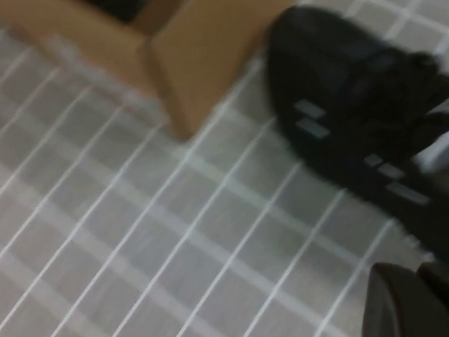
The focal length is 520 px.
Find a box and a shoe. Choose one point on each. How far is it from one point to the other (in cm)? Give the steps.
Box: at (184, 50), depth ≈ 31.9 cm
Shoe: at (397, 145), depth ≈ 29.3 cm
Offset across the image ≈ 13.4 cm
Depth offset = 31.9 − 29.3 = 2.6 cm
Total distance = √(offset across the image² + depth offset²) = √(13.4² + 2.6²) = 13.6 cm
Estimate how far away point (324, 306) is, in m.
0.333
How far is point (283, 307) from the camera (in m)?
0.339
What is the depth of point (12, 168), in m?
0.423
